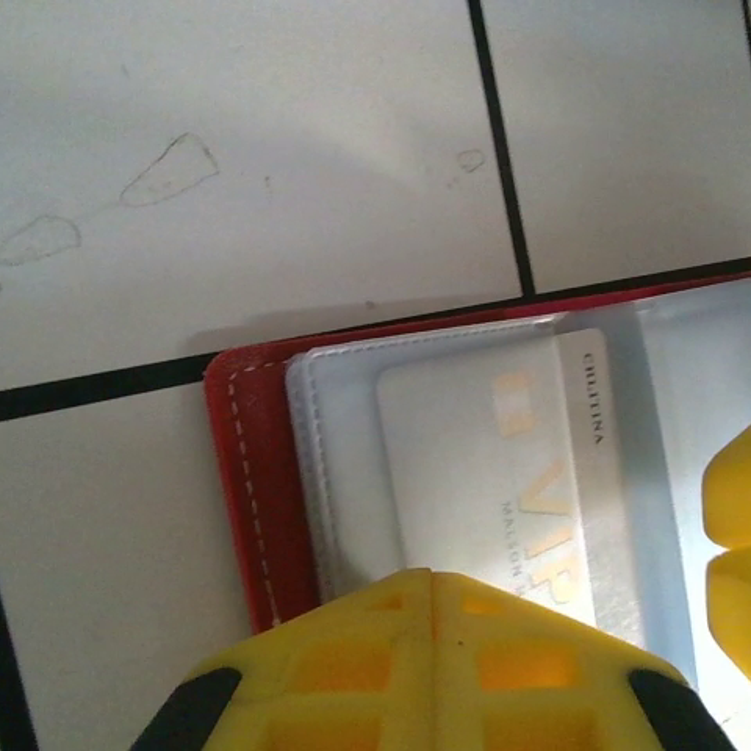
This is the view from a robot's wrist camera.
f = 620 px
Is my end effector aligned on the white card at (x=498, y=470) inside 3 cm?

yes

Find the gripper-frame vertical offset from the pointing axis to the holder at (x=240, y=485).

It's 1.8 cm up.

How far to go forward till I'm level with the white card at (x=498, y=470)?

1.9 cm or so.

